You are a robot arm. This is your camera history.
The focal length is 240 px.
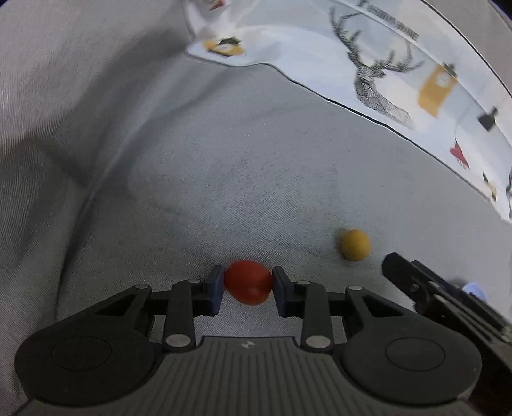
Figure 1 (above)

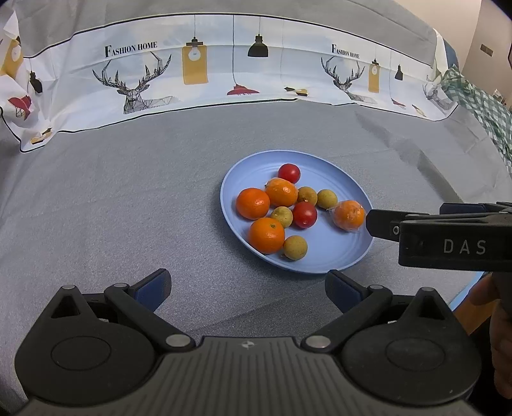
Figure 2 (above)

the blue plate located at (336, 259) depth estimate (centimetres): 26.1
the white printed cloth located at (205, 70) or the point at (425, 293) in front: point at (425, 293)
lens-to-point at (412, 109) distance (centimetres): 72.6
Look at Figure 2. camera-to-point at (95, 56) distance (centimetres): 37.2
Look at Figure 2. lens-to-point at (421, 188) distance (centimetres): 39.1
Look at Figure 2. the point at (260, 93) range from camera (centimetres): 52.6
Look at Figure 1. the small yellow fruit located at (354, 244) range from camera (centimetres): 19.5
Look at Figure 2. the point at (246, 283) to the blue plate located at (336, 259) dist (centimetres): 10.9
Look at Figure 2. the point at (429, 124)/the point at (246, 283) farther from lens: point at (429, 124)
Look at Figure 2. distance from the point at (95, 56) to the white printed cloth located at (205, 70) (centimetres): 28.3
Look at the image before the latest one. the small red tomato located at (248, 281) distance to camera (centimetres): 14.0
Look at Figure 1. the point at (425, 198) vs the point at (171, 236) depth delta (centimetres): 9.2
